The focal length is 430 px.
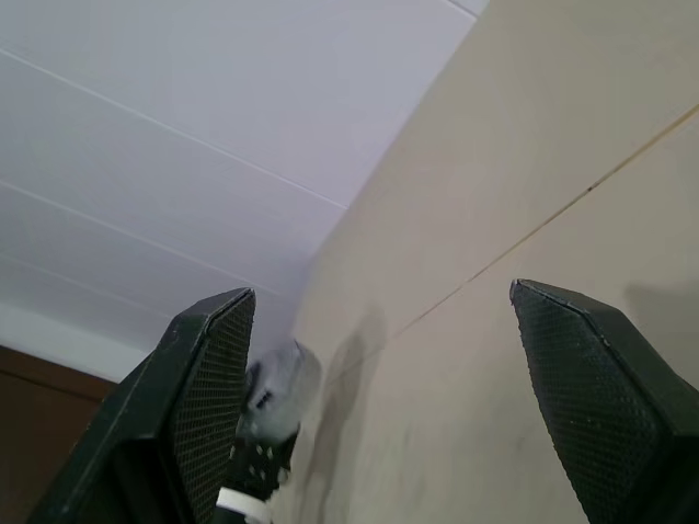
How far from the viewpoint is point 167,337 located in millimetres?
72

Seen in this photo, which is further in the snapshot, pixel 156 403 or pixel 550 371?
pixel 550 371

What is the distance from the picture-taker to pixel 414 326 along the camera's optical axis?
31.6 centimetres

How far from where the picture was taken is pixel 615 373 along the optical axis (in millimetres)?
65

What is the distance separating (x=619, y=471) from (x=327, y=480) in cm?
32.2

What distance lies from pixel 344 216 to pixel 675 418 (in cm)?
74.9

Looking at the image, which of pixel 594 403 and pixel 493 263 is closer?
pixel 594 403

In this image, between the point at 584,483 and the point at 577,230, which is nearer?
the point at 584,483

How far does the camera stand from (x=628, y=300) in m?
0.147

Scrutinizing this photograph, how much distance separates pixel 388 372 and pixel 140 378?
28.1 cm

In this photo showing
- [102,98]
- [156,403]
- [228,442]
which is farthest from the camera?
[102,98]

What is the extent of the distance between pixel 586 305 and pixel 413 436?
0.200 meters

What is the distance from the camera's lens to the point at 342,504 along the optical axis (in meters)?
0.304

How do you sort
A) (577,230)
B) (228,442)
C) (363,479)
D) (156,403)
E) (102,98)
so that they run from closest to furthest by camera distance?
(156,403) → (228,442) → (577,230) → (363,479) → (102,98)

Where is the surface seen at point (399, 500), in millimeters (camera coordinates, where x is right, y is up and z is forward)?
(28, -132, 239)

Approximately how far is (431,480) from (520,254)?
12.4 centimetres

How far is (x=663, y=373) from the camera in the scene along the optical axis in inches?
2.51

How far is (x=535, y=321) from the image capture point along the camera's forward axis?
0.304 feet

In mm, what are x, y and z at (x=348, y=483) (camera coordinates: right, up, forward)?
(0, -159, 309)

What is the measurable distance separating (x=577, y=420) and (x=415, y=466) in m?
0.182

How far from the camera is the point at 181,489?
0.061 m

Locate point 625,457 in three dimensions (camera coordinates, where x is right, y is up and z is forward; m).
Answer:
(0.040, -0.029, 0.063)

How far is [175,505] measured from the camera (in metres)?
0.061
